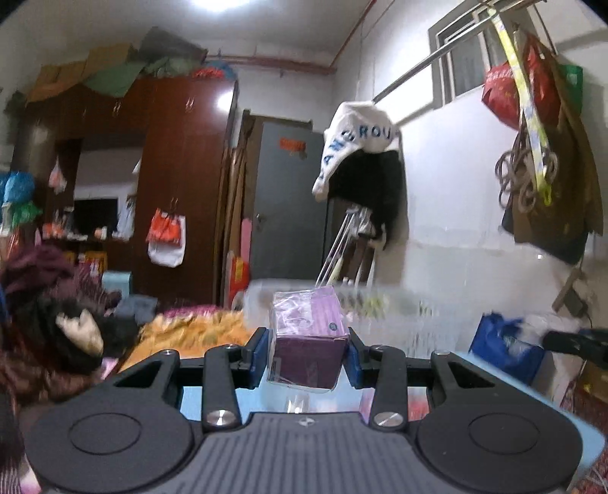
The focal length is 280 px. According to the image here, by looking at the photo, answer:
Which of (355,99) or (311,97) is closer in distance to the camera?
(355,99)

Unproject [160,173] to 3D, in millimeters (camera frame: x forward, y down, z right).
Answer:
(2187, -858, -1271)

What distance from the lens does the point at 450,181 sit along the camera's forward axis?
1.081 metres

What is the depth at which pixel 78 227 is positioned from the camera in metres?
2.257

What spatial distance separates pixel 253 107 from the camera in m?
2.747

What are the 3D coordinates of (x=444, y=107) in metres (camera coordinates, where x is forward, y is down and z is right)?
(1.064, -0.769, 0.666)

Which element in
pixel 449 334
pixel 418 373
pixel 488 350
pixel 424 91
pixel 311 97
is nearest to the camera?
pixel 418 373

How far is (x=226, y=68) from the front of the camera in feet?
7.620

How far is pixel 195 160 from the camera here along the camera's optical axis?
223.5 centimetres

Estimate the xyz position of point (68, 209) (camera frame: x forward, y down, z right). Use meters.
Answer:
(2.236, -0.655, -2.567)

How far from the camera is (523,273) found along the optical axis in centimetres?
69.7

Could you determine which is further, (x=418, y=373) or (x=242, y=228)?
(x=242, y=228)

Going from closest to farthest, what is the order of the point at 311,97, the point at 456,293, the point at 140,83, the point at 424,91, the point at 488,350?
the point at 488,350 → the point at 456,293 → the point at 424,91 → the point at 140,83 → the point at 311,97

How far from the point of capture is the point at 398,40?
1384mm

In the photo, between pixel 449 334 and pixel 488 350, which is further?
pixel 488 350

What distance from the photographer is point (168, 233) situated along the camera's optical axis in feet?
7.248

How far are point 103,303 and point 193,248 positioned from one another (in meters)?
1.210

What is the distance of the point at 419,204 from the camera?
1315mm

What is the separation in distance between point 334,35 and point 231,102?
136.9 cm

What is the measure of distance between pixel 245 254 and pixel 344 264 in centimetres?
119.0

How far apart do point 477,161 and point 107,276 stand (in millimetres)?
2722

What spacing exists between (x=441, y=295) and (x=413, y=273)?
250 millimetres

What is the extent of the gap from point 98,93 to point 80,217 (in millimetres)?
1322
